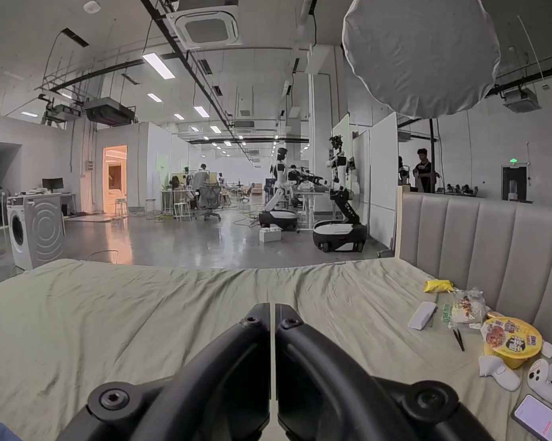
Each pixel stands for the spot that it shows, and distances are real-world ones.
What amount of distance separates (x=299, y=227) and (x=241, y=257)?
1.940m

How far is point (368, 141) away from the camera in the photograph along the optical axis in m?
3.373

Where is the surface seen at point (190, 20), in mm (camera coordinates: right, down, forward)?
(-1196, -2789, 2184)

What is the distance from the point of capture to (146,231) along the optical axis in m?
4.171

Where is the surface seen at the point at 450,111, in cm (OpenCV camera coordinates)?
(94.0, -57.3, 88.3)

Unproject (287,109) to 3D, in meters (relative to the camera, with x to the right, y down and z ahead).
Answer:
(0.387, -3.704, 6.954)

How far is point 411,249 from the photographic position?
0.974 m

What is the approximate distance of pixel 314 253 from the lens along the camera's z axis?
288.9cm

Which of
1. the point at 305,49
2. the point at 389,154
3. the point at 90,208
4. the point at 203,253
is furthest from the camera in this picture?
the point at 90,208

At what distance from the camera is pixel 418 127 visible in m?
7.548

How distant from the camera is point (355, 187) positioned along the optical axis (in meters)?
3.630

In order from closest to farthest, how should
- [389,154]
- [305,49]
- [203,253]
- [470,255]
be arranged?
[470,255], [389,154], [203,253], [305,49]

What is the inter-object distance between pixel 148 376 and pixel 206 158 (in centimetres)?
732.5

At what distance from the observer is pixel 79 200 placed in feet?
17.326

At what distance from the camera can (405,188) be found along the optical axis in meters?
1.045

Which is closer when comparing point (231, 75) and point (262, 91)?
point (231, 75)

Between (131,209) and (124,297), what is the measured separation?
688.4cm

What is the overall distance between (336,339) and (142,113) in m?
8.492

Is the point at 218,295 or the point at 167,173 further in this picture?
the point at 167,173

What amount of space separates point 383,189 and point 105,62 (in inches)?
279.34

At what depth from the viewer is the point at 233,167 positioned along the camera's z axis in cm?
705.5

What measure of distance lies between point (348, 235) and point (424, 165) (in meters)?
2.173
